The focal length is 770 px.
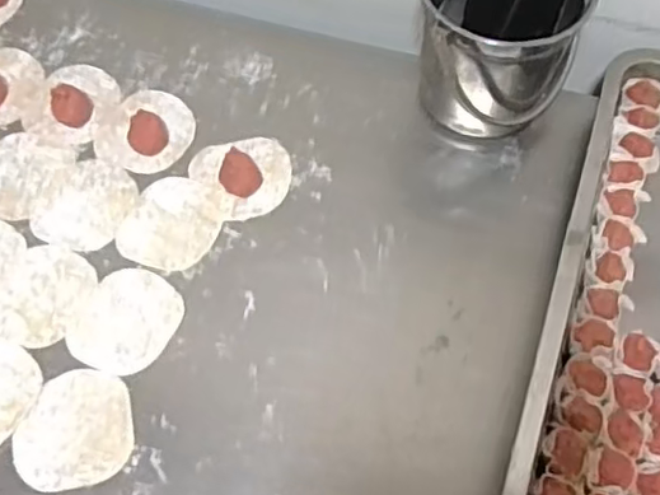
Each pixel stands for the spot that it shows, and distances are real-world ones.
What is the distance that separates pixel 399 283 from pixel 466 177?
0.115 m

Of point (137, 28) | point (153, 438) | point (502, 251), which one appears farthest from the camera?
point (137, 28)

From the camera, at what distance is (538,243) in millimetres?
612

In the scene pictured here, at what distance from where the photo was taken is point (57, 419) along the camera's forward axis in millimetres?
553

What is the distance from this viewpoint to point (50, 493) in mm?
532

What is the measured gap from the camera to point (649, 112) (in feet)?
2.045

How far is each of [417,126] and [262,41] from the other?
0.170 m

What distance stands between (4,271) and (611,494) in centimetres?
46.8

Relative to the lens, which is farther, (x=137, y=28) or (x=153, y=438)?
(x=137, y=28)

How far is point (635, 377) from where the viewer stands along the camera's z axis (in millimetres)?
525

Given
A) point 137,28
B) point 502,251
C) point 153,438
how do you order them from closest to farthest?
point 153,438 → point 502,251 → point 137,28

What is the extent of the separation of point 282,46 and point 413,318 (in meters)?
0.293

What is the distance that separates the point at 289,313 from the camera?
0.587 m

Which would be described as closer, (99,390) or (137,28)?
(99,390)

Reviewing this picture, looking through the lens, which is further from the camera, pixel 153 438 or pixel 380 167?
pixel 380 167

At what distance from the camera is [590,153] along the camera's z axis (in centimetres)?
58.7

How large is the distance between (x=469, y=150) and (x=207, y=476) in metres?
0.334

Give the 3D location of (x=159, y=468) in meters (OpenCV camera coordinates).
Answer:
(-0.114, 0.150, 0.537)

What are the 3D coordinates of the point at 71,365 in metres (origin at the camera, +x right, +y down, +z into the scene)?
(-0.185, 0.085, 0.572)

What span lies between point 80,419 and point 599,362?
0.365 meters

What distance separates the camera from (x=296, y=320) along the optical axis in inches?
23.05

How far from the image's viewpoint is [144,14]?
28.15 inches

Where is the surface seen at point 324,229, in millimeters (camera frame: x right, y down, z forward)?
(-3, -15, 618)
